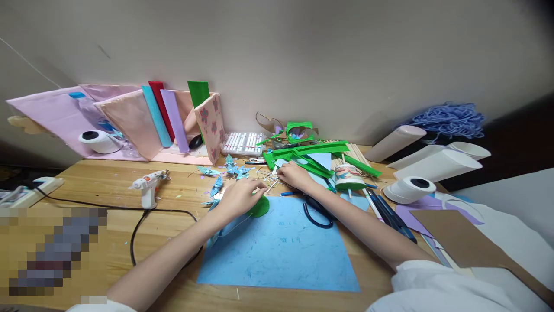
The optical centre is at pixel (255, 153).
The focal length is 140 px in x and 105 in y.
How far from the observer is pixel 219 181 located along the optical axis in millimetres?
399

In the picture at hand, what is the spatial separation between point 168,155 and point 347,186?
592mm

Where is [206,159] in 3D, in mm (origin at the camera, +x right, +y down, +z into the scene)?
(-172, 29, 483)

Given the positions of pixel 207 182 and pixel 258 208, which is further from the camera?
pixel 207 182

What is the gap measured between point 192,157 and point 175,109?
21.1 centimetres

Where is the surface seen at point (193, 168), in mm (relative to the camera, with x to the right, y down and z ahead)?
(-203, 64, 454)

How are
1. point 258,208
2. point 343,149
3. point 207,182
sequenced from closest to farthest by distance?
point 258,208 → point 207,182 → point 343,149

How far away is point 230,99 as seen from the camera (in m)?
0.444

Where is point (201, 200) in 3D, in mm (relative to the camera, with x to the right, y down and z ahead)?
(-146, 171, 377)

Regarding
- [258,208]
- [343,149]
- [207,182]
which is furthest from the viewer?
[343,149]

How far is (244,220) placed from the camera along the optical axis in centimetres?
33.5

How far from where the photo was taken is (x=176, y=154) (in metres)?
0.500

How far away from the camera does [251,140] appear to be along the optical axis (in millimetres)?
517

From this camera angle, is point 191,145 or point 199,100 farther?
point 191,145

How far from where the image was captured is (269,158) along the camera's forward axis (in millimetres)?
459

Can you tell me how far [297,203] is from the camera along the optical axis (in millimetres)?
371

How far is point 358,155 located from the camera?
0.509 metres

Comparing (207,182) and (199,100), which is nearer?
(199,100)

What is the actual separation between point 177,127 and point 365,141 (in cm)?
70.4

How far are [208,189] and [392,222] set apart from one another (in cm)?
48.6

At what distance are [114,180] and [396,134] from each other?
0.878 meters

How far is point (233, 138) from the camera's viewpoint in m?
0.523

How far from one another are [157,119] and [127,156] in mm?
217
